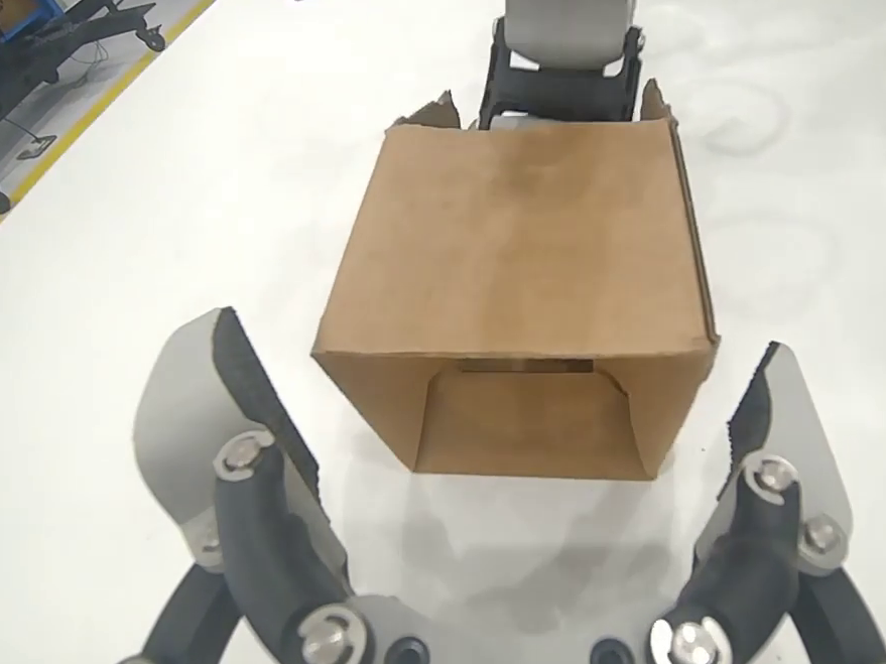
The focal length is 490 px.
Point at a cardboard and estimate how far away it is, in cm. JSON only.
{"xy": [519, 315], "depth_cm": 10.1}
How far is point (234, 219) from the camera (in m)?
0.252
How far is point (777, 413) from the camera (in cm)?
9.5
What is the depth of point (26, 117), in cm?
178.2
